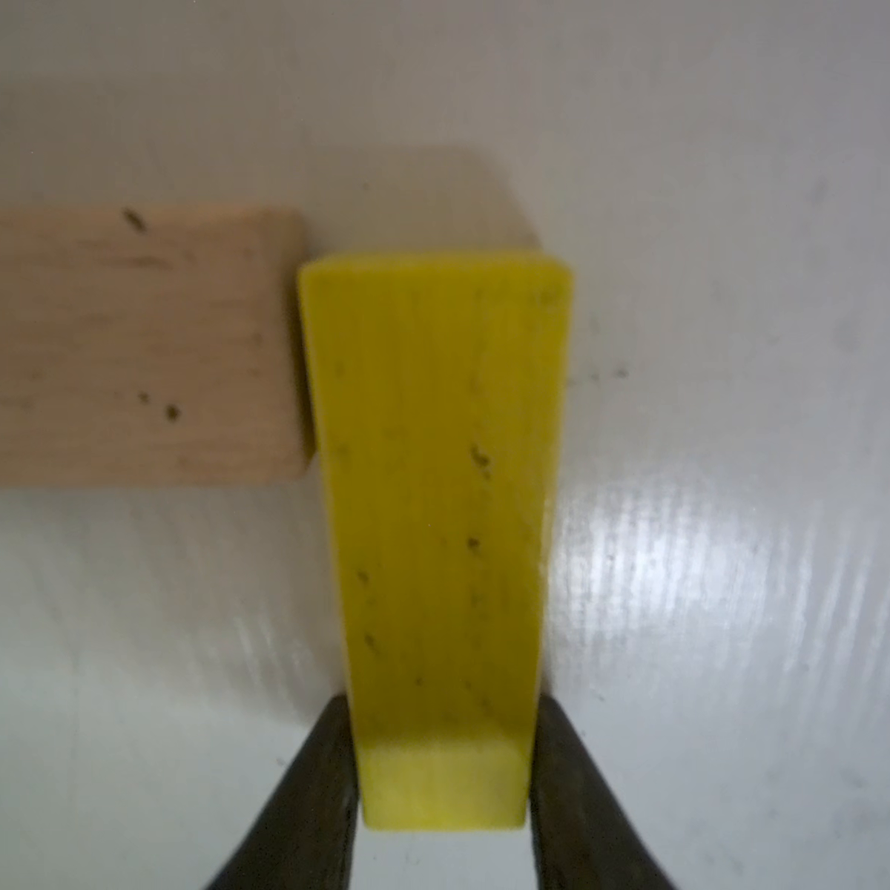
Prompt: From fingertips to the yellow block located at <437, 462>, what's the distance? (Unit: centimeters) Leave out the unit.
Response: 5.9

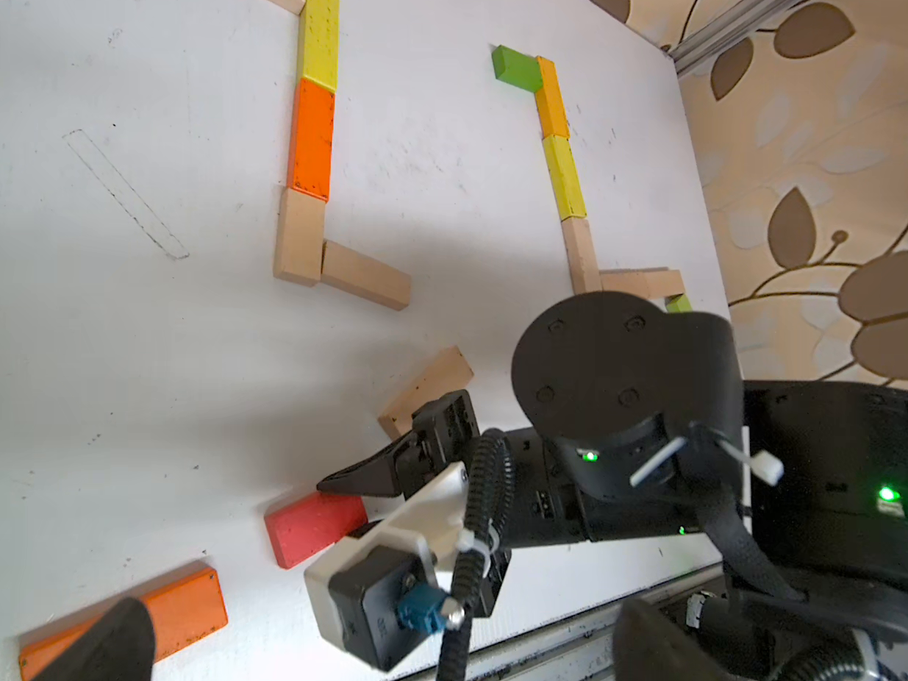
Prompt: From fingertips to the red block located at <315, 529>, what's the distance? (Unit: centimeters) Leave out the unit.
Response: 21.6

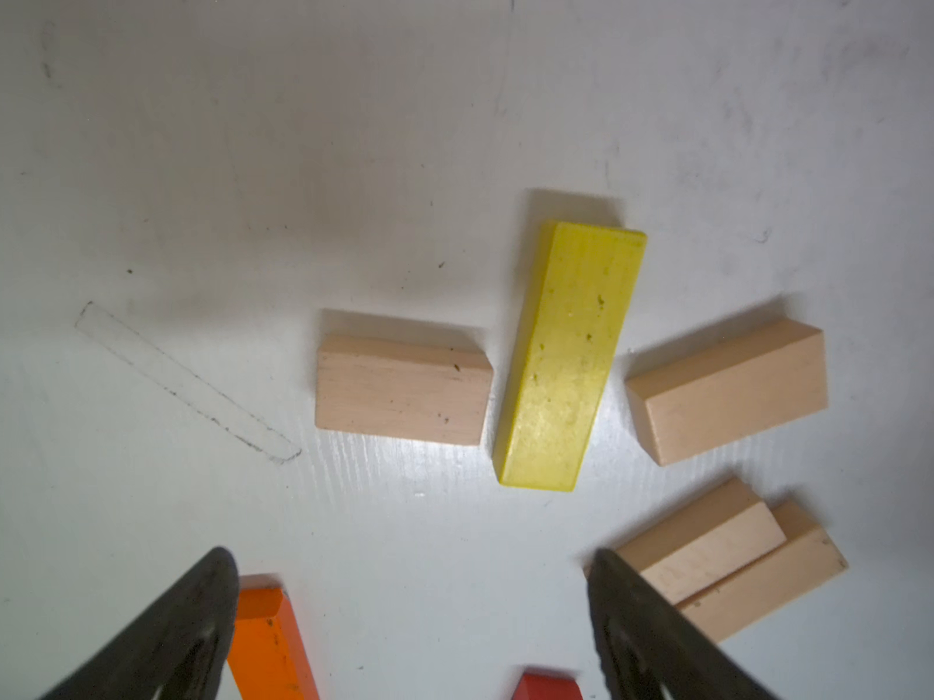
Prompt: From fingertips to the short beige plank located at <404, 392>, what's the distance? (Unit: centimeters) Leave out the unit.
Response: 5.2

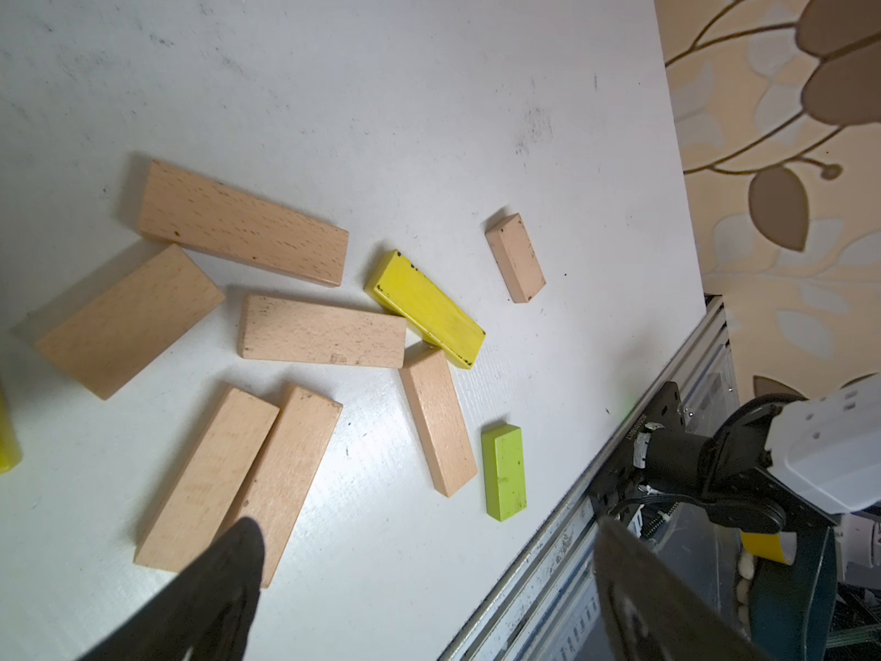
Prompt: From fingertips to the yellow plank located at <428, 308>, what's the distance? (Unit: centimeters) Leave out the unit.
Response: 14.9

